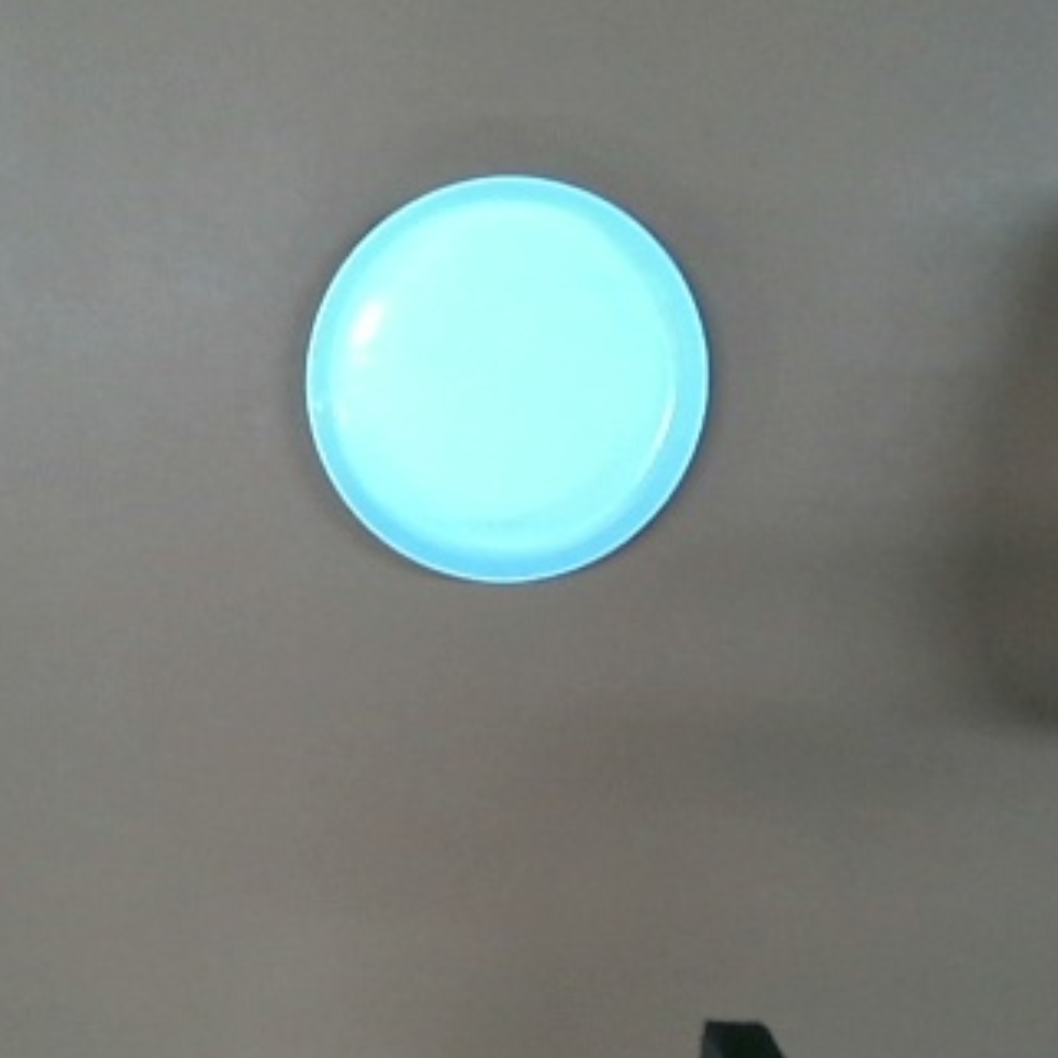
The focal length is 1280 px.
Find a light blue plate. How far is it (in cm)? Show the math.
Location: (505, 367)
Opposite edges: (507, 176), (507, 581)
Apparent span = 581 − 176 = 405 px
Actual span ≈ 18.6 cm
Depth = focal length × actual span ÷ apparent span = 1280 × 18.6 ÷ 405 = 58.8 cm
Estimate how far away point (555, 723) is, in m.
0.638
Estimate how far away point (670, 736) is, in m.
0.636
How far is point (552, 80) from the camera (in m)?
0.586
